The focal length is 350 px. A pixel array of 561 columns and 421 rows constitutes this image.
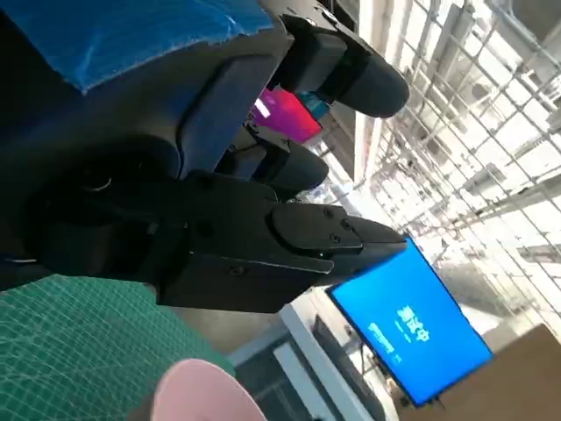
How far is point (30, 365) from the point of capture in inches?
10.98

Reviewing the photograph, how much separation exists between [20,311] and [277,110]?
1.336 metres

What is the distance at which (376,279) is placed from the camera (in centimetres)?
115.6

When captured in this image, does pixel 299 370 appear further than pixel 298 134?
No

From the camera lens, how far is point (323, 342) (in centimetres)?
107.5

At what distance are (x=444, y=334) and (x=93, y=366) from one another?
1.116 m

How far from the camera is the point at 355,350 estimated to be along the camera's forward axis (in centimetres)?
125.2

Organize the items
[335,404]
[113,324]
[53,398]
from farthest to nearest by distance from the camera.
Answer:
1. [335,404]
2. [113,324]
3. [53,398]

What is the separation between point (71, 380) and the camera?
0.303 m

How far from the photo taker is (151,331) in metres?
0.453

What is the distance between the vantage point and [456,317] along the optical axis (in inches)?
45.03

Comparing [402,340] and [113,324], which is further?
[402,340]

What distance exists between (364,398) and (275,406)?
1.093ft

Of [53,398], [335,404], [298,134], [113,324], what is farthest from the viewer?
[298,134]

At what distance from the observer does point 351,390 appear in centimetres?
102.0

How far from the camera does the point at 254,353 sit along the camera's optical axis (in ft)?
4.102

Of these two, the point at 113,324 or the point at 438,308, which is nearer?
the point at 113,324

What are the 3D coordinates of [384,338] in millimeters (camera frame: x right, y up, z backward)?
(347, -415, -1132)

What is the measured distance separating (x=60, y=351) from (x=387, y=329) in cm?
102.9

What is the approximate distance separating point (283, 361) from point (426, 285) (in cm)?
53.9

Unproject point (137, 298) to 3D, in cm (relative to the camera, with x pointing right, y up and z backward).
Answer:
(-19.5, -11.8, -47.0)

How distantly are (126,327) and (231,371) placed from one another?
24.0 cm

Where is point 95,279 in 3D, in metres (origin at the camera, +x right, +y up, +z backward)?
(-0.224, -0.081, -0.417)
